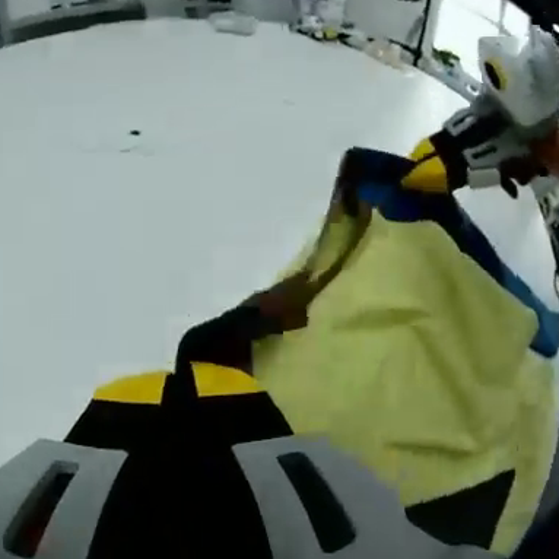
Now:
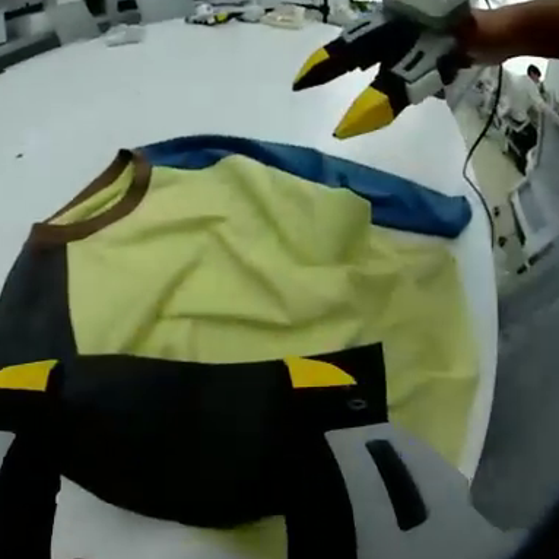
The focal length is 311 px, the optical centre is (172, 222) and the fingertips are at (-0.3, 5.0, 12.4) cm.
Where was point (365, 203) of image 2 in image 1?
[535, 320]
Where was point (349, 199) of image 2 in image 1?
[524, 312]
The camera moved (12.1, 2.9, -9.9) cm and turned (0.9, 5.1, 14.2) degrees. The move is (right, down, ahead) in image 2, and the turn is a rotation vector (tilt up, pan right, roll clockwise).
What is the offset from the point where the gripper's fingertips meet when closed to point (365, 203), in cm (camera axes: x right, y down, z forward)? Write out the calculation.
In image 1: (535, 320)
Lens distortion: too large to triangulate
Depth by eye ≈ 21.1 cm
Right of the camera ≈ 15.2 cm
Down from the camera ≈ -1.5 cm
Offset = (right, down, depth) − fingertips = (15.2, -1.5, 21.1) − (-0.3, 5.0, 12.4) = (15.5, -6.5, 8.7) cm
If I closed now, would that point be between the fingertips? no
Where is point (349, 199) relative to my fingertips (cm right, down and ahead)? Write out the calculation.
In image 1: (524, 312)
Lens distortion: too large to triangulate
Depth by eye ≈ 20.9 cm
Right of the camera ≈ 13.5 cm
Down from the camera ≈ -1.8 cm
Offset = (right, down, depth) − fingertips = (13.5, -1.8, 20.9) − (-0.3, 5.0, 12.4) = (13.8, -6.8, 8.5) cm
If I closed now, would that point be between the fingertips? no
